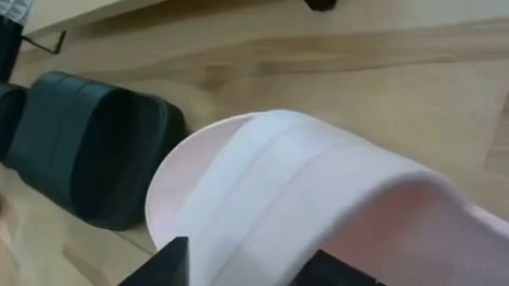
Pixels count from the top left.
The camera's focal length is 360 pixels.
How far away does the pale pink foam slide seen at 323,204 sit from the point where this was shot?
Somewhere near 0.088 meters.

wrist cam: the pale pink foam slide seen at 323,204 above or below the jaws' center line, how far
0.022 meters up relative to the gripper axis.

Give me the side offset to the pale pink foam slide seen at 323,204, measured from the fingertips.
Just about 0.017 meters right.

